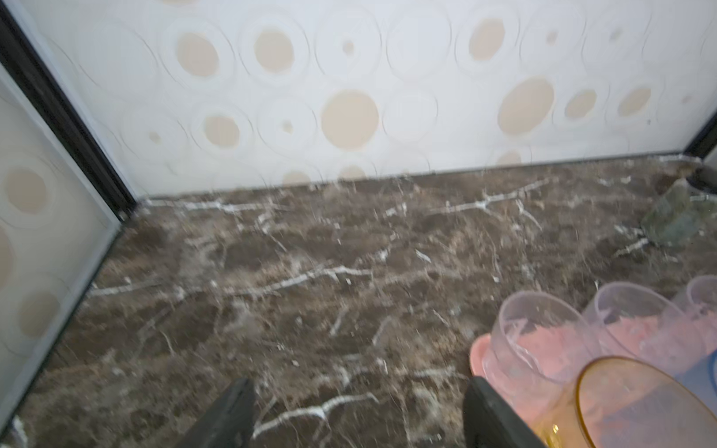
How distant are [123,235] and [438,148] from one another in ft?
1.891

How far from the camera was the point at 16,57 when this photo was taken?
1.260 ft

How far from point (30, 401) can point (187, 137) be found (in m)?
0.379

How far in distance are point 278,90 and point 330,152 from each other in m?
0.136

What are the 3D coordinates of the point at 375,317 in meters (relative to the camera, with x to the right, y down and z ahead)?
(0.022, 0.111, 0.379)

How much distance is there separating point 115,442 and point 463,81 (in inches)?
25.49

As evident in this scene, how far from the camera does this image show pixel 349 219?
1.647ft

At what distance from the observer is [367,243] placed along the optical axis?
465 mm

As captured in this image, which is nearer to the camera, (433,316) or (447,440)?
(447,440)

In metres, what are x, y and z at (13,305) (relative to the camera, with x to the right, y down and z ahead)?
(-0.437, 0.096, 0.374)

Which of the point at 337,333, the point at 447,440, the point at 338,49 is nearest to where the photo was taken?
the point at 447,440

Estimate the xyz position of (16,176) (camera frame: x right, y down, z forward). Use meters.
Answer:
(-0.455, -0.059, 0.394)

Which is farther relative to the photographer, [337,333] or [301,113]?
[301,113]

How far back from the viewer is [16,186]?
393 millimetres

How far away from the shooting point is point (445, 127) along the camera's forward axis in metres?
0.572

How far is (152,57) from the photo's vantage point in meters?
0.432

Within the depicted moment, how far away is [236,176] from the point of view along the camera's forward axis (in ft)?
1.888

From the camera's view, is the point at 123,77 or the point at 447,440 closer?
the point at 447,440

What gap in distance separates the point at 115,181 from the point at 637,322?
778 mm

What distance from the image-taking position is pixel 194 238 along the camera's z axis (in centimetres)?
47.6

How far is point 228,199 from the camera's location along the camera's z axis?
54.0 centimetres

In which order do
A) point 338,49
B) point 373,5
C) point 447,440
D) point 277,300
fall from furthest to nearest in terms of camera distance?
point 338,49, point 373,5, point 277,300, point 447,440

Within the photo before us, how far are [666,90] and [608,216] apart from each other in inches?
11.69
